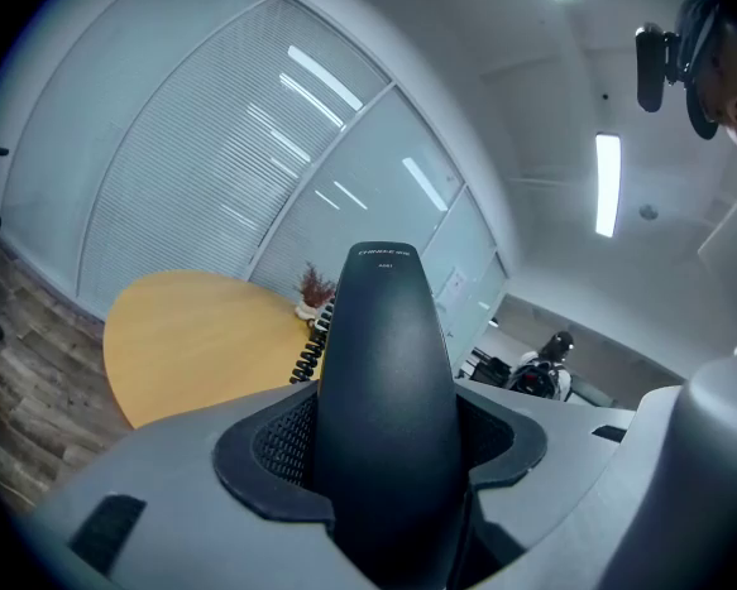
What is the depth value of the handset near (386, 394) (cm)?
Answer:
7.6 centimeters.
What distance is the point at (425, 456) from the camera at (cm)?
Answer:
6.2 centimeters.
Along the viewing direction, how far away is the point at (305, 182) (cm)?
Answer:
94.8 centimeters.
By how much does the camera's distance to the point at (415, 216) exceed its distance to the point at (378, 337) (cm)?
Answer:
128.9 centimeters.
